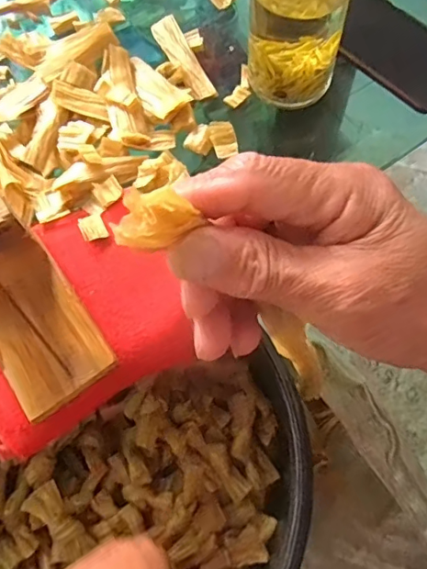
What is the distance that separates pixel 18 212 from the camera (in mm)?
379

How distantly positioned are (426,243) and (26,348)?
0.845 feet

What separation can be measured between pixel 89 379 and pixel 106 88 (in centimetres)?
22.5

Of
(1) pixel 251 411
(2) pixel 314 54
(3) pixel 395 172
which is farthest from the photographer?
(3) pixel 395 172

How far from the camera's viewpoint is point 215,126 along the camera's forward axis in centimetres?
39.6

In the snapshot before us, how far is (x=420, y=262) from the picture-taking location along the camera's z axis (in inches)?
6.91

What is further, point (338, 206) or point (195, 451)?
point (195, 451)

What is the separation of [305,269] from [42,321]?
223 mm

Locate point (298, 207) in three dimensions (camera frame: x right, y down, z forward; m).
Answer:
(0.030, -0.027, 0.176)

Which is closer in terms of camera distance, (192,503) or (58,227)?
(58,227)

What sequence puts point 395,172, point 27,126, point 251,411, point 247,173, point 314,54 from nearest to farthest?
point 247,173 < point 314,54 < point 27,126 < point 251,411 < point 395,172

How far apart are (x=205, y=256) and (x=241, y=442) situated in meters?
0.326

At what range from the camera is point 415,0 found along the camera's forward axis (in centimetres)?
64.6

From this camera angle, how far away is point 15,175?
37.9cm

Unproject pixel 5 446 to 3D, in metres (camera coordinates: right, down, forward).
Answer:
(-0.128, 0.098, 0.338)

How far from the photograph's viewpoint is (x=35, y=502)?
16.99 inches

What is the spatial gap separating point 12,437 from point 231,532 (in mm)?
203

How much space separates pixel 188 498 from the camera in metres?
0.447

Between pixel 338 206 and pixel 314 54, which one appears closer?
pixel 338 206

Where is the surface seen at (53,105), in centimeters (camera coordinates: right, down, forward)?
(-12.5, -14.1, 39.7)

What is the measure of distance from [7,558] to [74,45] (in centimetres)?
41.8

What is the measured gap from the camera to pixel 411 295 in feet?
0.575

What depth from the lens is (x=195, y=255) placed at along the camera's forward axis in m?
0.170
